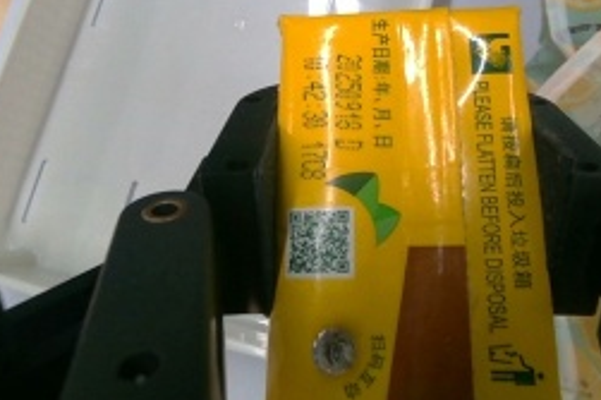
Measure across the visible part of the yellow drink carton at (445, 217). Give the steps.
Real span ≈ 4.5 cm
Edge pixels: (276, 217), (542, 217)
Apparent span = 542 - 276 = 266 px
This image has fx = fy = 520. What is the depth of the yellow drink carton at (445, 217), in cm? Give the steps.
Distance from the camera = focal length * real span / apparent span = 520 * 4.5 / 266 = 8.8 cm
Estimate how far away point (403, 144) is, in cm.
9.1
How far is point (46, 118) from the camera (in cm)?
28.9
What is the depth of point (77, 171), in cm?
28.1
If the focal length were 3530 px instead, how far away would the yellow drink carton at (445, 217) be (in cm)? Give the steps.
Distance from the camera = focal length * real span / apparent span = 3530 * 4.5 / 266 = 59.7 cm
